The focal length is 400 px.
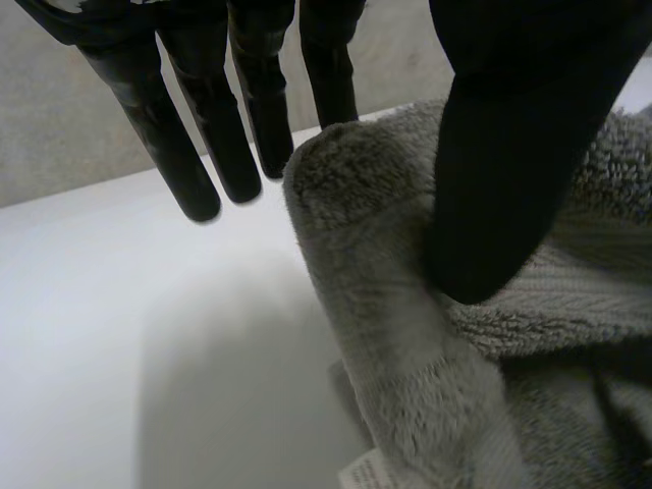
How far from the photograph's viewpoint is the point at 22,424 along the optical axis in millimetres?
283

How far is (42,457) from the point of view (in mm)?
266

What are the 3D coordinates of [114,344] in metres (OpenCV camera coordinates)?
(-0.179, 0.082, 0.335)

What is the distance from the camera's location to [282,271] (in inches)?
16.27

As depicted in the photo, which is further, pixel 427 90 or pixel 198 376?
pixel 427 90

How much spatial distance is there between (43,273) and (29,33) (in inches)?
12.88

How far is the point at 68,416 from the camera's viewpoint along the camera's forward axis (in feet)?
0.943

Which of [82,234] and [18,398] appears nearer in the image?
[18,398]

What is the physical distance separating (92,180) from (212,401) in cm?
45.7

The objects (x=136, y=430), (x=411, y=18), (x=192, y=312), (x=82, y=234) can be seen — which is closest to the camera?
(x=136, y=430)

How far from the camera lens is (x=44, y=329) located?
0.349 metres

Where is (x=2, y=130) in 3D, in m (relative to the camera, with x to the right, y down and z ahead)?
(-0.440, -0.159, 0.538)

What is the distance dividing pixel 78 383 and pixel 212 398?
0.107 meters

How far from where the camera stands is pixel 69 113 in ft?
1.826

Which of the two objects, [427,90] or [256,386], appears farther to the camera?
[427,90]

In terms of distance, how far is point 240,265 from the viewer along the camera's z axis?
0.422 metres

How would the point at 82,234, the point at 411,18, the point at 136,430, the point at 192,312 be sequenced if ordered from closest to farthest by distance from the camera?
1. the point at 136,430
2. the point at 192,312
3. the point at 82,234
4. the point at 411,18

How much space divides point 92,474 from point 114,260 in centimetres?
23.4

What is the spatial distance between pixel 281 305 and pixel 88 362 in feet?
0.543

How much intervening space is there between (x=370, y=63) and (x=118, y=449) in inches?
25.53

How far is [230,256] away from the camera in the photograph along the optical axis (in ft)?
1.419

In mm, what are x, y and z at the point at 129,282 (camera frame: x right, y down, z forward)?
(-199, 35, 402)

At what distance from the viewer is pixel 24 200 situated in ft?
1.895
